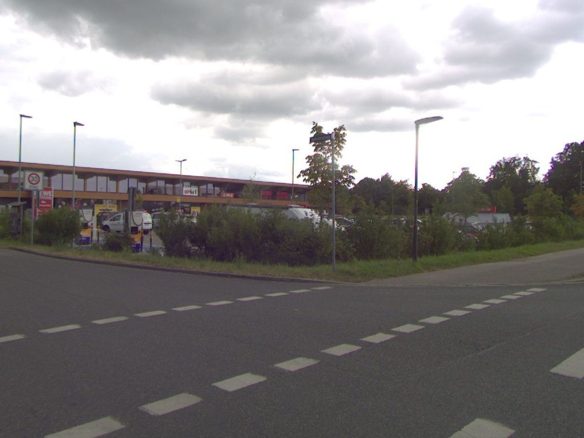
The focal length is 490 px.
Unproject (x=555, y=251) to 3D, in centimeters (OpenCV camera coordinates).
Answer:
(1046, 122, 2163)

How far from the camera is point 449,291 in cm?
993

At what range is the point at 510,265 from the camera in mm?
15418

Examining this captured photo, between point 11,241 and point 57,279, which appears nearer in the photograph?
point 57,279

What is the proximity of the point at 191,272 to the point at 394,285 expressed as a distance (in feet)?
17.4

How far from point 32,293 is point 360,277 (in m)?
7.28

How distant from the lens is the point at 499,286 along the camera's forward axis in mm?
10810

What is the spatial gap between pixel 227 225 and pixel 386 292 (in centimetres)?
1008

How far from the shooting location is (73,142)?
992 inches

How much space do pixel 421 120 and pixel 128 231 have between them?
12.4 meters

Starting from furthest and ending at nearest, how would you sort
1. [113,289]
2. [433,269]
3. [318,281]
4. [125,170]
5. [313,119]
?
[125,170] → [313,119] → [433,269] → [318,281] → [113,289]

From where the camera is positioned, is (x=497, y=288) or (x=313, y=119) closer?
(x=497, y=288)

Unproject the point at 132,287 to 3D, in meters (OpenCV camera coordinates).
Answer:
(-3.28, 1.36, 9.88)

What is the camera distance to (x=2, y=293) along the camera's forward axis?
885 cm

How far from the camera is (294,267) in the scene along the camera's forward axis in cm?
1346

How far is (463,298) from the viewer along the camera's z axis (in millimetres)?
8954

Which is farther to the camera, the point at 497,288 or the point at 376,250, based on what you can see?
the point at 376,250

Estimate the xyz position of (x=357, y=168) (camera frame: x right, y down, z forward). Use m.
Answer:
(2.34, -1.82, 18.76)

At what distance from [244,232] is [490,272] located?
24.8ft

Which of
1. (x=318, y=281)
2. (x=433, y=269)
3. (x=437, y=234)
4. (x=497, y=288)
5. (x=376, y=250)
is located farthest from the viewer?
(x=437, y=234)

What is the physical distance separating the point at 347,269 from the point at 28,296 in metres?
7.42

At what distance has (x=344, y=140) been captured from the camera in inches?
755

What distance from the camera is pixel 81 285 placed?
9896 mm
